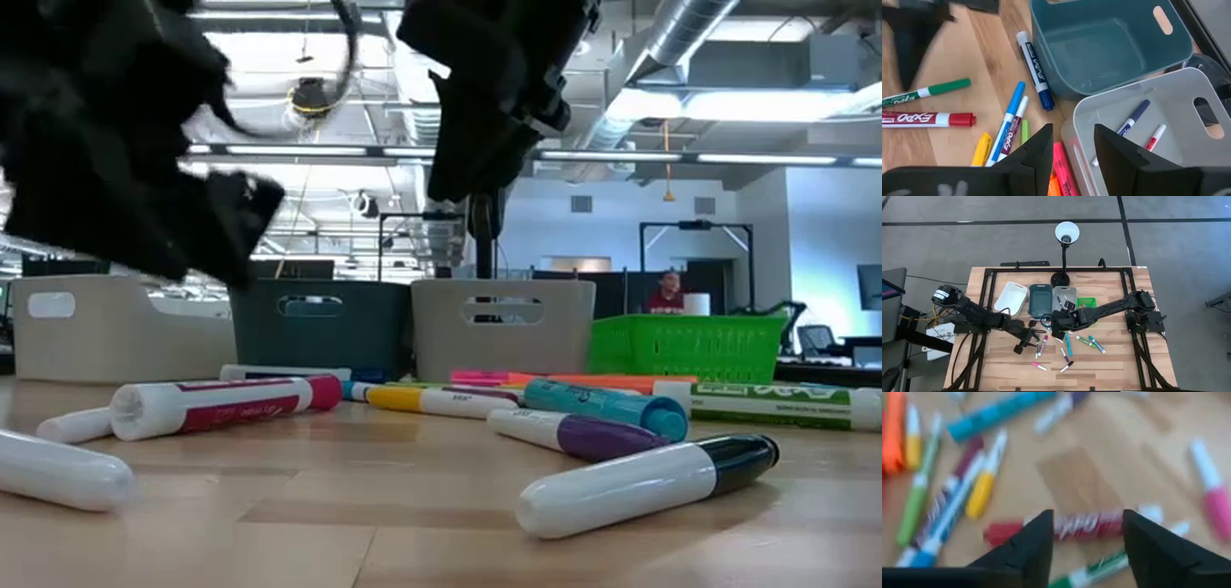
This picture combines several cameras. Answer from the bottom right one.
Query: Current distance from fingertips to the red marker near 1074,526?
Result: That's about 49 millimeters.
